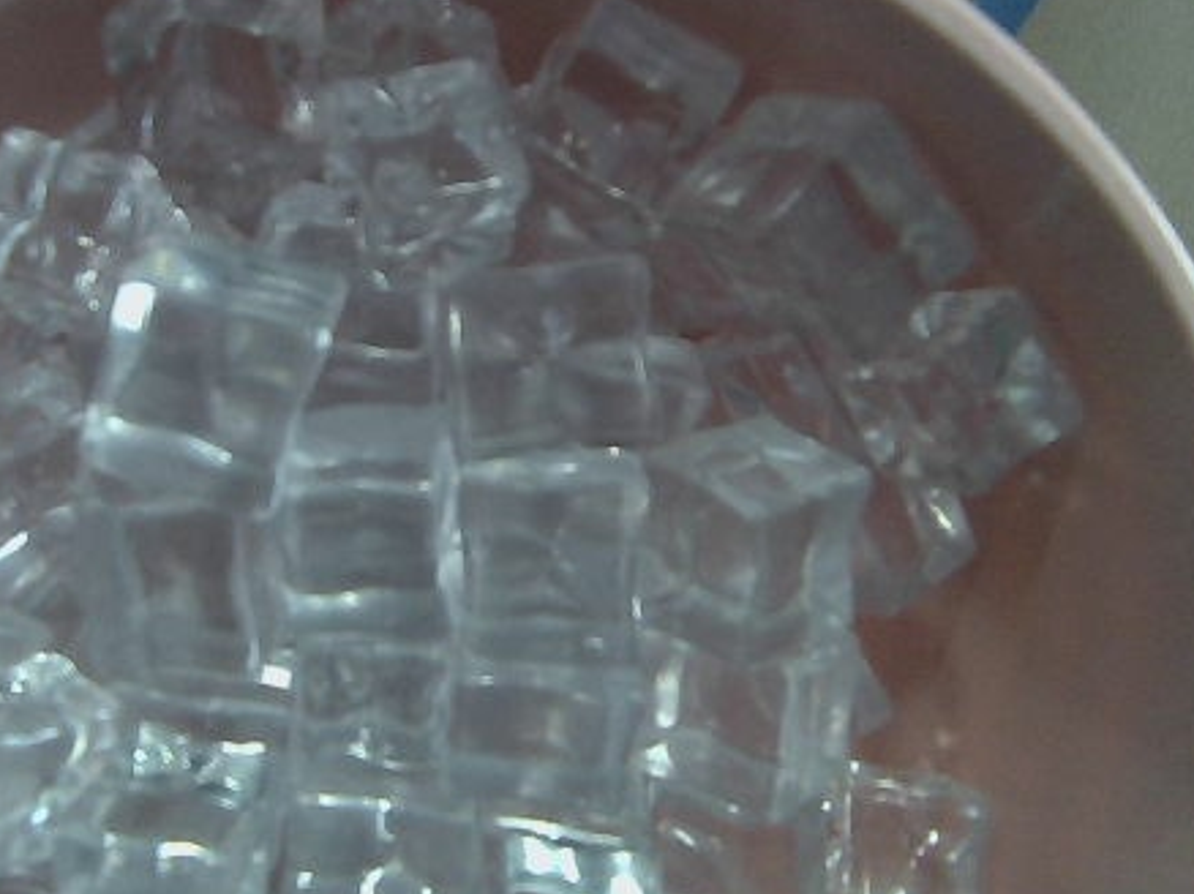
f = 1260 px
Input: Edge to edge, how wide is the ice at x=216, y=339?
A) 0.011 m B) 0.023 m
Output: B
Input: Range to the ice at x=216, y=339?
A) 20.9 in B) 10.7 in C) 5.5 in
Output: C
